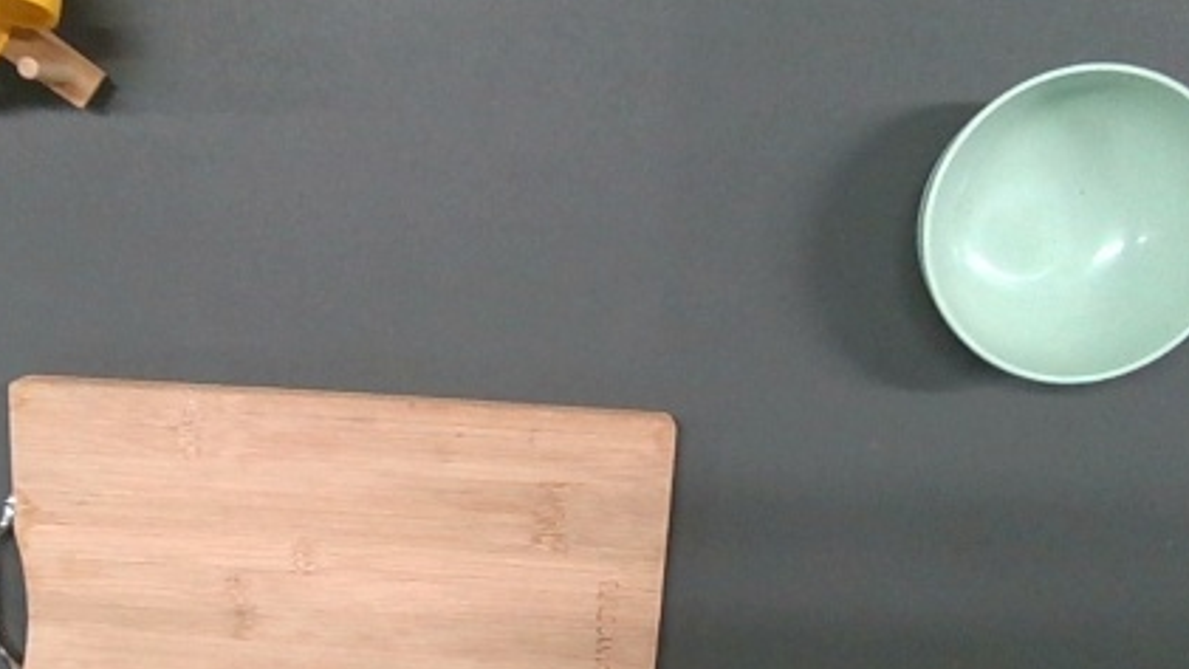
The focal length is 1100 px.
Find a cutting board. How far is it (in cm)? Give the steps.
Pixel: (326, 611)
Endpoints: (30, 594), (656, 635)
Size in pixels = sqrt((656 - 30)^2 + (635 - 594)^2) = 627 px
Actual size: about 32.3 cm
Depth = focal length * actual size / size in pixels = 1100 * 32.3 / 627 = 56.7 cm
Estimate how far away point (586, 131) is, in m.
0.518
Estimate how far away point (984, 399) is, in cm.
53.1
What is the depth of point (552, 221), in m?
0.527
